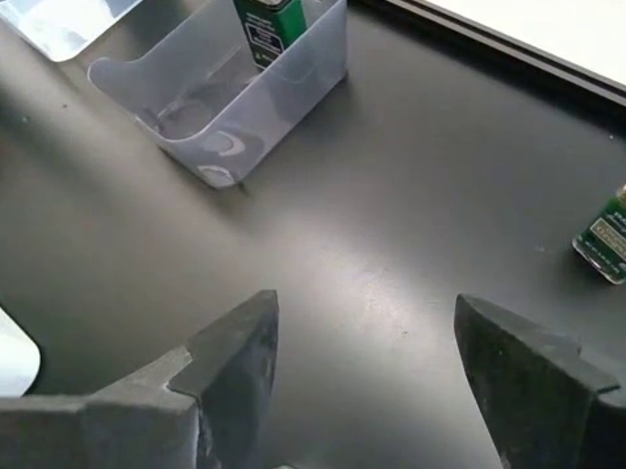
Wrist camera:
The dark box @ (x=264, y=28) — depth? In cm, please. That's 36.9 centimeters.
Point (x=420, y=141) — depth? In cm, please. That's 36.2 centimeters.
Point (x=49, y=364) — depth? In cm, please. That's 33.8 centimeters.
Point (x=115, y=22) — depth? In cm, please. That's 51.3 centimeters.
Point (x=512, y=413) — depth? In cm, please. That's 7.6 centimeters.
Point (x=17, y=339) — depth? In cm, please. That's 32.7 centimeters.
